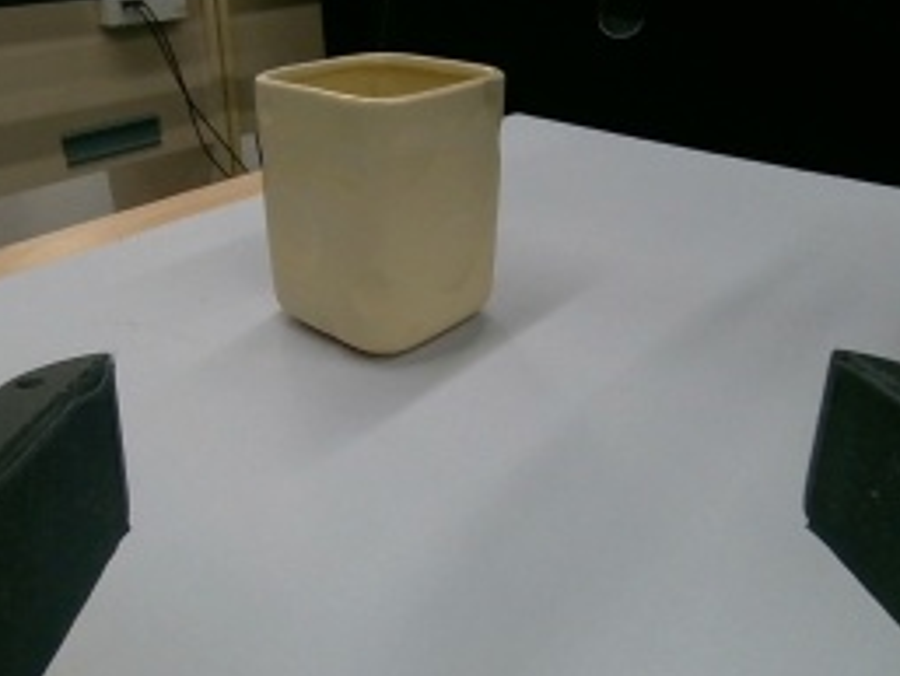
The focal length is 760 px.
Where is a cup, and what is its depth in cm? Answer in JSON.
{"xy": [379, 120], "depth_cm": 26.9}
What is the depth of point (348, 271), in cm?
30.3
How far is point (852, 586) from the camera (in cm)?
21.3
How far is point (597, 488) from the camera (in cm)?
25.2
